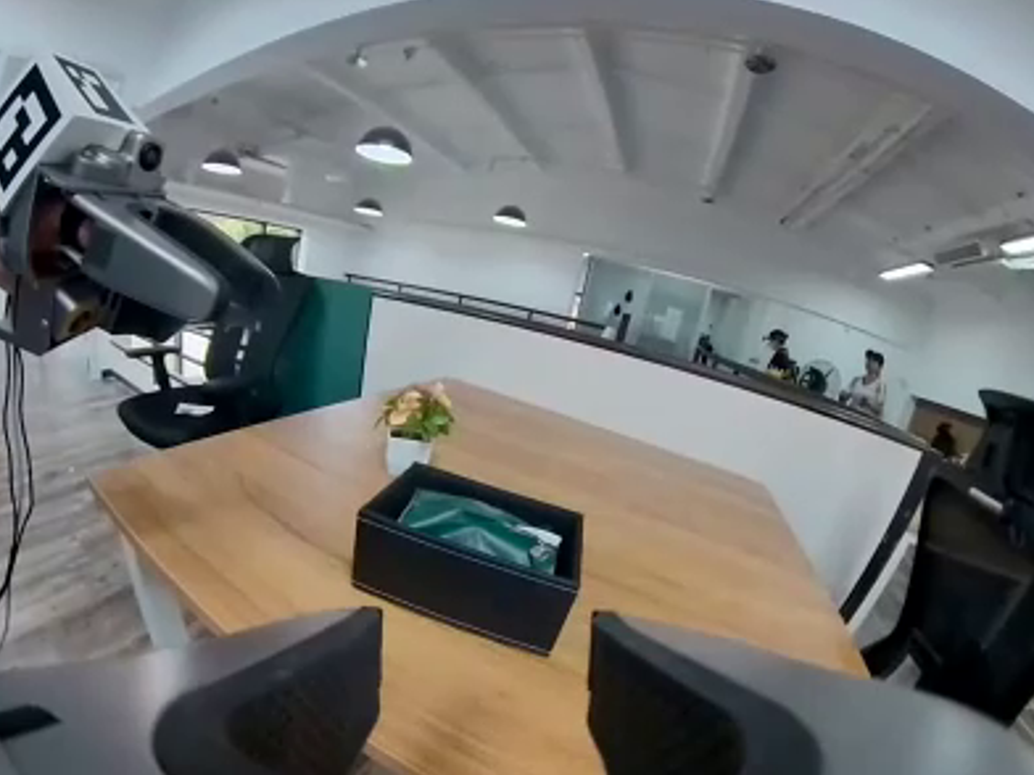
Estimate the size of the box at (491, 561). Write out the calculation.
Actual span ≈ 20.5 cm
Opposite edges: (356, 519), (578, 589)
Apparent span = √((578 − 356)² + (589 − 519)²) = 233 px
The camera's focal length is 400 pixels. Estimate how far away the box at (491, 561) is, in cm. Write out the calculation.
Depth = focal length × actual span / apparent span = 400 × 20.5 / 233 = 35.2 cm
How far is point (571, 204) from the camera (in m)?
5.911
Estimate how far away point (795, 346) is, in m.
5.253
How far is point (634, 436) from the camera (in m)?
1.140
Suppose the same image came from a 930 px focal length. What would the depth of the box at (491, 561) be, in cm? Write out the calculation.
Depth = focal length × actual span / apparent span = 930 × 20.5 / 233 = 81.8 cm
